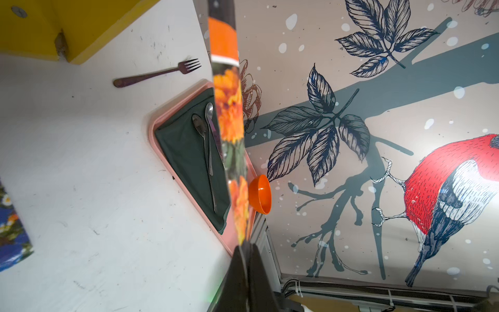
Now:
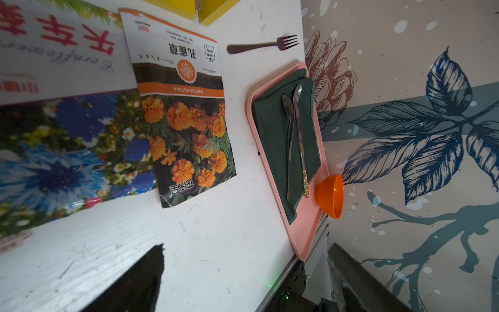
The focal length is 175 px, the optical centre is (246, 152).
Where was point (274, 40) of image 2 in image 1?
[175, 66]
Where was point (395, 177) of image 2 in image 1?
[303, 167]
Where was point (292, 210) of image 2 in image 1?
[221, 221]
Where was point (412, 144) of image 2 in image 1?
[309, 138]
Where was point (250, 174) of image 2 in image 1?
[166, 201]
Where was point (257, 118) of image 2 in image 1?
[162, 145]
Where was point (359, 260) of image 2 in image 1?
[294, 242]
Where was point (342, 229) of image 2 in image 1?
[277, 219]
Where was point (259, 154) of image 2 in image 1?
[173, 178]
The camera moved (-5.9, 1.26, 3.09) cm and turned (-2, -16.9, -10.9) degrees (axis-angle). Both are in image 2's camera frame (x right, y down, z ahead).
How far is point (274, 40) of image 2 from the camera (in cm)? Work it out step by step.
In image 1: (175, 66)
Lens distortion: small, but non-square pixels can throw off triangulation
Estimated depth ≈ 35.4 cm
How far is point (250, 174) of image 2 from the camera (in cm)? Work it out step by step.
In image 1: (166, 201)
Lens distortion: small
Corrected for the turn = (166, 201) rotated by (2, 16.9, 10.9) degrees = (216, 181)
Disparity in x = 216 - 250 = -34 px
Pixels from centre = 216 - 246 = -30 px
Depth = (focal length * move right - pixels from centre * move ahead) / disparity = (175 * (-5.9) - (-30) * 3.09) / (-34) = (-1032.5 - (-92.7)) / (-34) = -939.8 / (-34) = 27.6 cm
